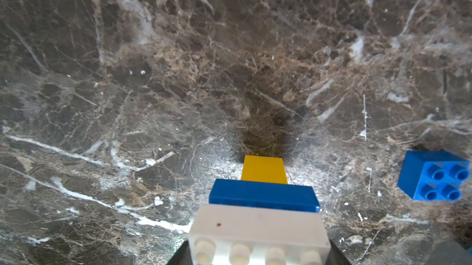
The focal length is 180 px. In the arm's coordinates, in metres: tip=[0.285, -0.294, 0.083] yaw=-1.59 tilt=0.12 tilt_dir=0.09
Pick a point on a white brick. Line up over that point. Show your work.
White brick: pixel (259, 233)
Going straight down, the gripper lands at: (256, 251)
Offset right in the picture: about 0.002 m
Offset up in the picture: about 0.018 m
Picture right, in the arm's axes = (cos(yaw), sin(yaw)) = (cos(-1.59), sin(-1.59)) = (-0.019, -1.000)
Picture up, in the arm's axes = (-sin(yaw), cos(yaw)) = (1.000, -0.019)
Move = offset right * picture right + offset up * picture up = 0.002 * (-0.019, -1.000) + 0.018 * (1.000, -0.019) = (0.018, -0.002) m
Goal = tip + move = (0.285, -0.294) + (0.018, -0.002) = (0.303, -0.296) m
Distance to move = sqrt(0.018^2 + (-0.002)^2) = 0.018 m
Already lined up (within 0.02 m)? 0.018 < 0.02, so yes
